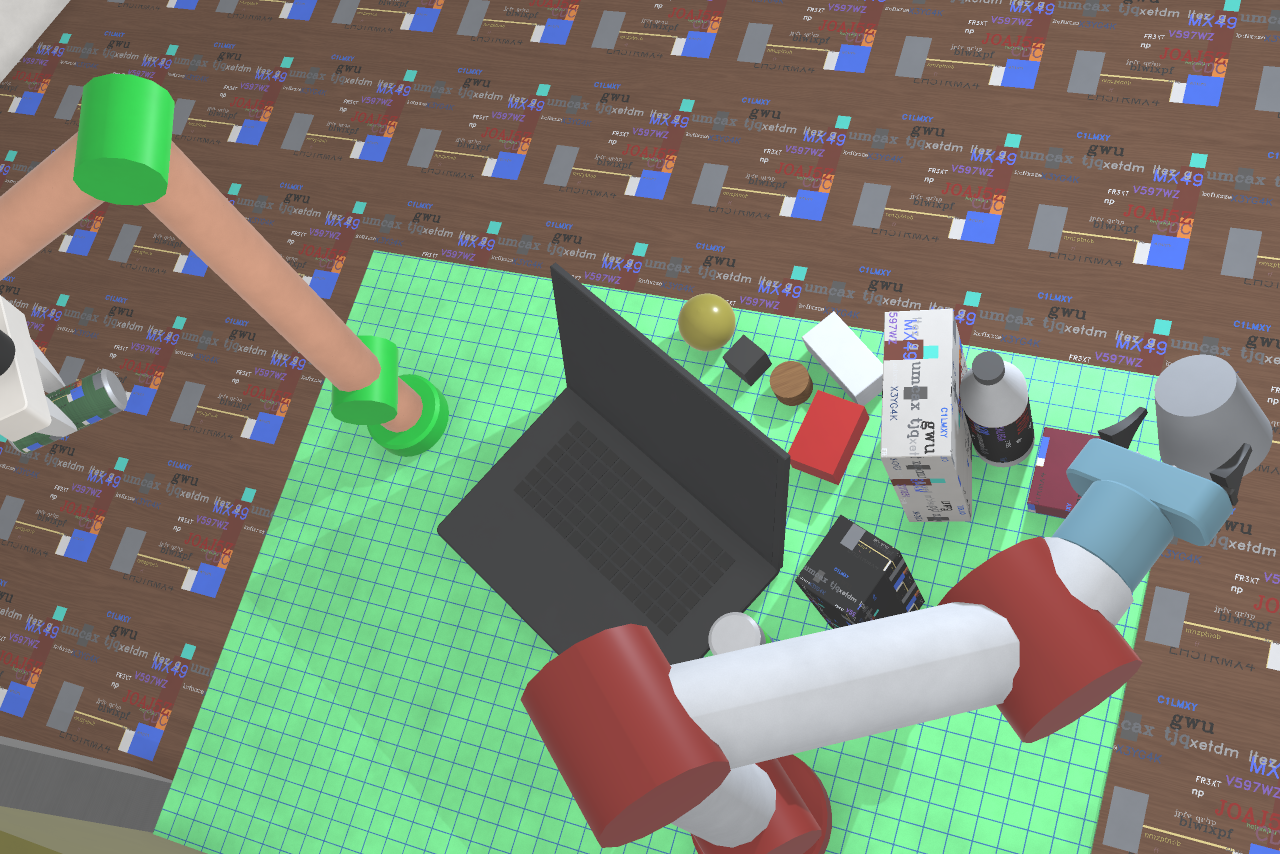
### The box at (926, 416) is how far from the camera (centimeters)?
140 centimeters

### How far is the block at (828, 437) located from the ball at (706, 322) (centimeters)?
19 centimeters

### Would you say the ball at (706, 322) sits under 300 centimeters away from the camera?
yes

### Guess how far the point at (745, 532) is from the lens. (in centimeters)
160 centimeters

### I'd like to know the distance between the point at (428, 393) and the box at (926, 416). (in centimeters)
65 centimeters

### How far does the block at (828, 437) lie from the point of view of this shot (centimeters)?
161 centimeters

